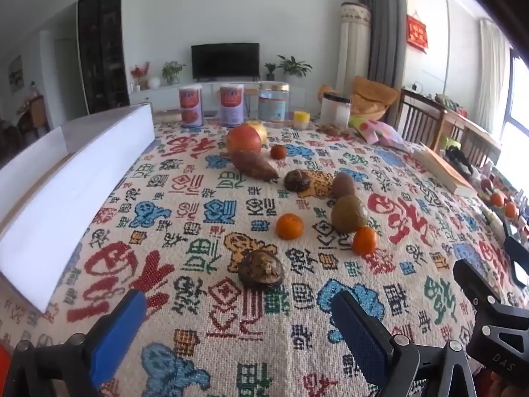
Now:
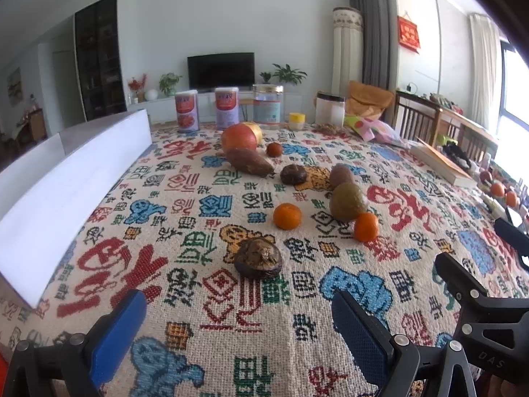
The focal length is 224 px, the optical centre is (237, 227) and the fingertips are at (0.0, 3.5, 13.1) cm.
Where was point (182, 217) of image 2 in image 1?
[187, 222]
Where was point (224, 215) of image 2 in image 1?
[228, 222]
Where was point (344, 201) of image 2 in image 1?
[345, 213]
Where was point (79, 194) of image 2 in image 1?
[83, 196]
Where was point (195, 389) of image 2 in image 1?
[202, 392]
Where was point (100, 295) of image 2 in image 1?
[109, 301]
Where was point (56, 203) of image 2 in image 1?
[62, 207]
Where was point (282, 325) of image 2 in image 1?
[281, 335]
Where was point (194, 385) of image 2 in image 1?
[201, 388]
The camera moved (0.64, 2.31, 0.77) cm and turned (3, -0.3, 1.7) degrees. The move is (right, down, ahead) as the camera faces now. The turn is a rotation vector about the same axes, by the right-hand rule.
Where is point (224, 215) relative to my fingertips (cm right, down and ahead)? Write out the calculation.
In image 1: (228, 222)
Lens distortion: small
Without the rotation = (228, 222) rotated by (-3, 0.3, -1.7) degrees = (229, 234)
Parallax in y = 234 - 215 = 19 px
Pixels from centre = 234 - 227 = 7 px
Depth = (focal length · move down - pixels from centre · move ahead) / parallax = (224 · 2.31 - 7 · 0.77) / 19 = (517.44 - 5.39) / 19 = 512.05 / 19 = 26.9 cm
Right of the camera = (x - centre x) · depth / focal length = (224 - 237) · 26.9 / 224 = -1.6 cm
Down from the camera = (y - centre y) · depth / focal length = (215 - 227) · 26.9 / 224 = -1.4 cm
Offset = (right, down, depth) - fingertips = (-1.6, -1.4, 26.9) - (0.0, 3.5, 13.1) = (-1.6, -4.9, 13.8) cm
Would closing now pinch that exact spot? no
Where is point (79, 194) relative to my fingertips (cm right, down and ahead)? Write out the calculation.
In image 1: (83, 196)
Lens distortion: too large to triangulate
Estimated depth ≈ 25.8 cm
Right of the camera ≈ -22.4 cm
Down from the camera ≈ -4.7 cm
Offset = (right, down, depth) - fingertips = (-22.4, -4.7, 25.8) - (0.0, 3.5, 13.1) = (-22.4, -8.2, 12.7) cm
Would closing now pinch that exact spot? no
